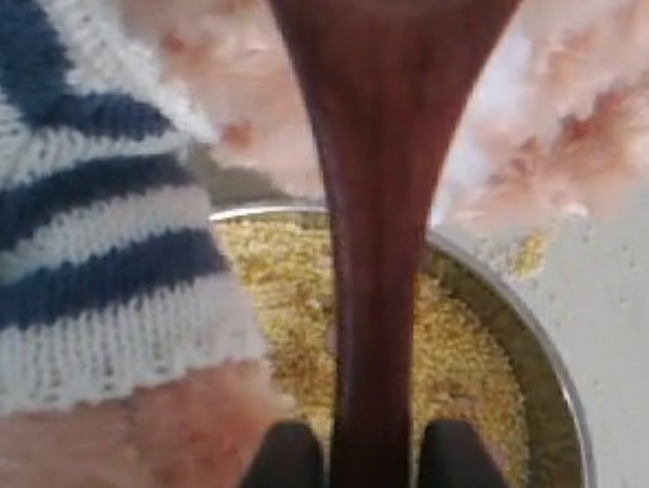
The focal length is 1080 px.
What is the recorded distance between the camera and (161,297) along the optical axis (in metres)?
0.154

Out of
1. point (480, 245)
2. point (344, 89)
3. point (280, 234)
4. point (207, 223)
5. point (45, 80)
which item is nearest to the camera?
point (344, 89)

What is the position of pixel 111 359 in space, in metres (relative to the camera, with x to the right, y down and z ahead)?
(-0.029, 0.016, 0.149)

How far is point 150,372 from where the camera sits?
0.150 metres

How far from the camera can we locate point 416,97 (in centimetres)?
10.3

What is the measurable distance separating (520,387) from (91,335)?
13.0 centimetres

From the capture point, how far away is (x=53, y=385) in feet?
0.483

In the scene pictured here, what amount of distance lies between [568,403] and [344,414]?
5.36 inches

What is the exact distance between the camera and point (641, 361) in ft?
0.994

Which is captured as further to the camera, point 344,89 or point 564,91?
point 564,91

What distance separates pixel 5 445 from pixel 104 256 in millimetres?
28

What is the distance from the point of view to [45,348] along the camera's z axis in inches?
5.81

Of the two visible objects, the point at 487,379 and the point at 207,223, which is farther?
the point at 487,379

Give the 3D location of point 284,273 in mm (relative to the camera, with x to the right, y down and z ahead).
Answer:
(-9, 7, 251)

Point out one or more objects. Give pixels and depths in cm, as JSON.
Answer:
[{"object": "spoon", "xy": [390, 16], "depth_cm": 10.2}, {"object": "bowl", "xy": [562, 405], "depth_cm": 23.2}]

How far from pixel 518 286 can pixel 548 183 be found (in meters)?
0.129

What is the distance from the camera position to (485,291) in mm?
235

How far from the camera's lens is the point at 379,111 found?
0.102 meters
